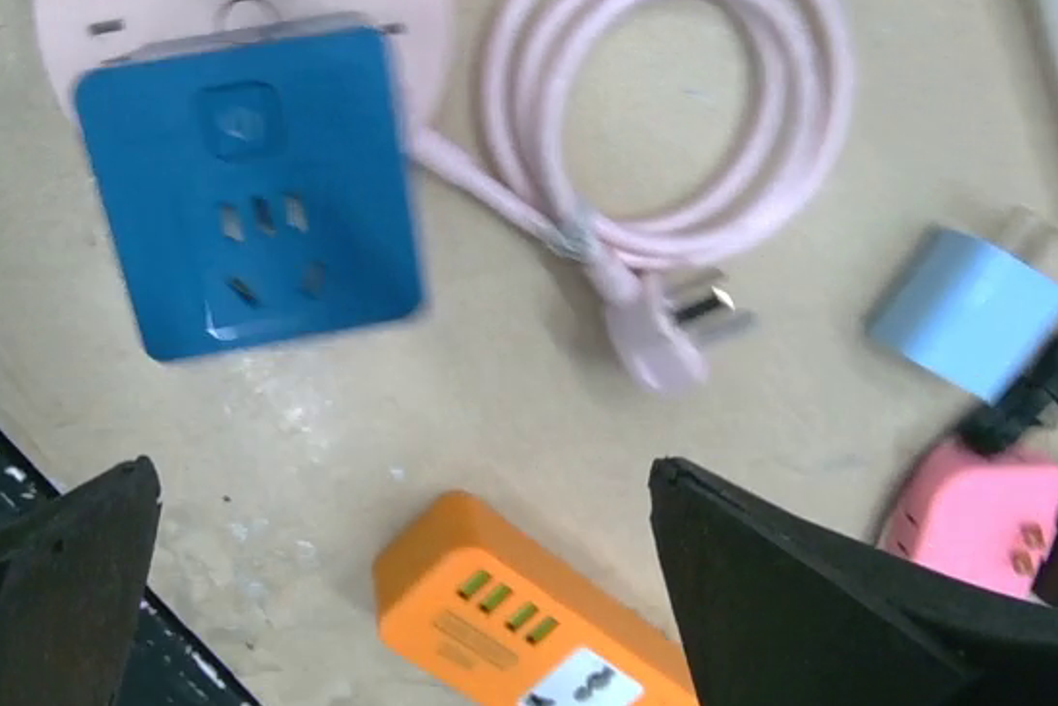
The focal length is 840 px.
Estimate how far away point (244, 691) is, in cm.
31.7
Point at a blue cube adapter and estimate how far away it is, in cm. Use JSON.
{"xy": [248, 186], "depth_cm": 15.6}
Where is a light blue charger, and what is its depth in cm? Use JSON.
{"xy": [969, 310], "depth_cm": 25.4}
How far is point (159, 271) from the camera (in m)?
0.160
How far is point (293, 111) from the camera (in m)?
0.152
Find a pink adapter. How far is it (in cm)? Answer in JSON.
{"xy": [985, 523], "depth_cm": 30.2}
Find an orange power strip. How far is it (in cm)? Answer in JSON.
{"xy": [530, 637], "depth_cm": 28.1}
